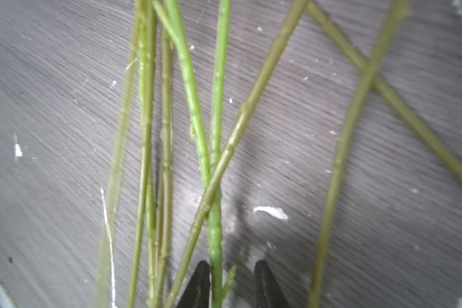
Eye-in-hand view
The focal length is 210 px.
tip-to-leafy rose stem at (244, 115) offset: Right by 6 millimeters; up by 55 millimeters; forward by 35 millimeters
